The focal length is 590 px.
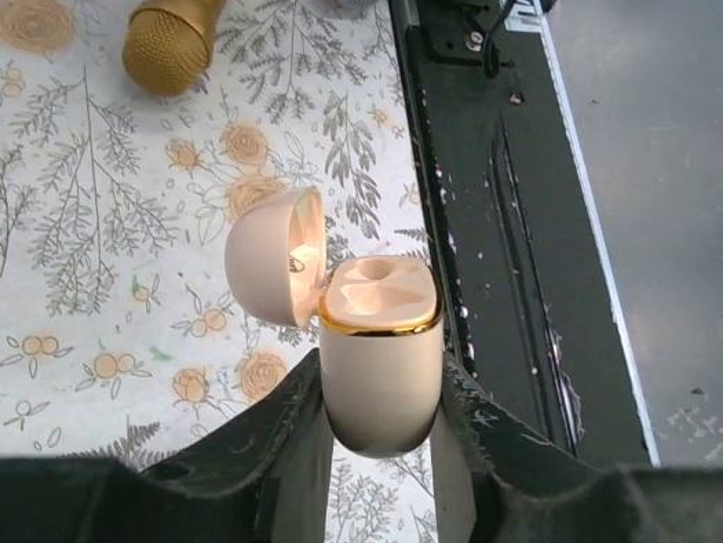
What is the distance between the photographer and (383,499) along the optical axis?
0.333m

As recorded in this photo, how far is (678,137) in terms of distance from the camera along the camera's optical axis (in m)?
0.500

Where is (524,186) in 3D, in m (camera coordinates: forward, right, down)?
(0.430, 0.119, -0.062)

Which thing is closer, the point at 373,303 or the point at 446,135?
the point at 373,303

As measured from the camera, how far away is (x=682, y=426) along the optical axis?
0.405 meters

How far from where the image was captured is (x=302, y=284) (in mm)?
105

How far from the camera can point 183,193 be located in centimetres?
35.8

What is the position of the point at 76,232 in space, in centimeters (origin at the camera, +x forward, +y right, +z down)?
(33.2, -15.6, -2.1)

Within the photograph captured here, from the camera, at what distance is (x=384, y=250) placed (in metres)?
0.384

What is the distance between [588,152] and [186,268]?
0.317 m

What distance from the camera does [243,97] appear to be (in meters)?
0.390

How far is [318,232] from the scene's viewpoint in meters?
0.117

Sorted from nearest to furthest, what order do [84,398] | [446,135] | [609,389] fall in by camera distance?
[84,398] → [609,389] → [446,135]

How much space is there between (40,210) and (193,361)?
0.385ft

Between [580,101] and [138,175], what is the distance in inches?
13.50

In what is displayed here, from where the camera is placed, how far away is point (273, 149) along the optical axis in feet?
1.260

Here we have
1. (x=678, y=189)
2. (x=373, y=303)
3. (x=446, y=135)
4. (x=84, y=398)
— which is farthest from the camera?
(x=678, y=189)

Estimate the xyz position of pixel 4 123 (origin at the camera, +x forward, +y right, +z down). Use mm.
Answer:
(341, -199, -83)

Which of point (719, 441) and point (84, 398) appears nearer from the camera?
point (84, 398)

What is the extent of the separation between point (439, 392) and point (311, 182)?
0.291 meters

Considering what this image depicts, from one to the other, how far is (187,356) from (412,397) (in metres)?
0.251

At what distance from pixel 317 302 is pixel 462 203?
317mm
